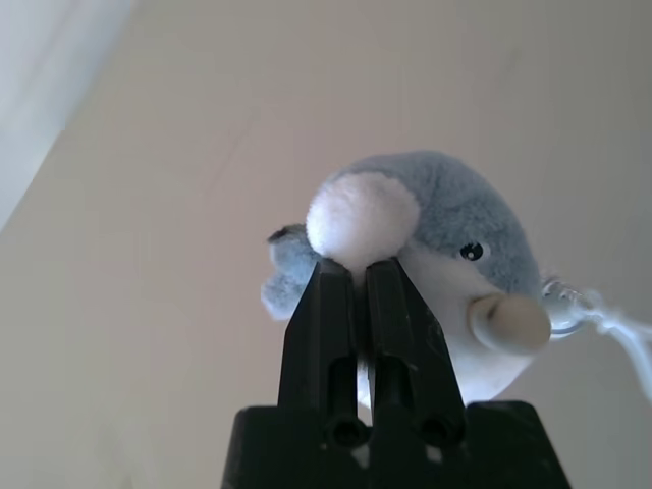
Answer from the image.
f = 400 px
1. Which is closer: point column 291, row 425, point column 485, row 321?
point column 291, row 425
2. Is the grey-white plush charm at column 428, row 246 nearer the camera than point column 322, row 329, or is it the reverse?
point column 322, row 329
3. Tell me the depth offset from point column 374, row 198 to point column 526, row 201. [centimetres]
9 centimeters
